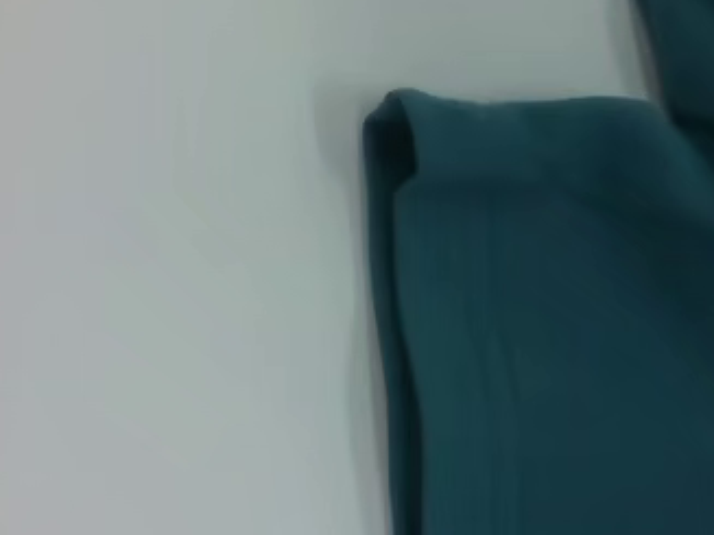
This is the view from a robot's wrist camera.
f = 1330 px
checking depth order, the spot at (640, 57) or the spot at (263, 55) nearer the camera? The spot at (263, 55)
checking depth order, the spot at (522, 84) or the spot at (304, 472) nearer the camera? The spot at (304, 472)
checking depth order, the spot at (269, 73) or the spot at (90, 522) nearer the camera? The spot at (90, 522)
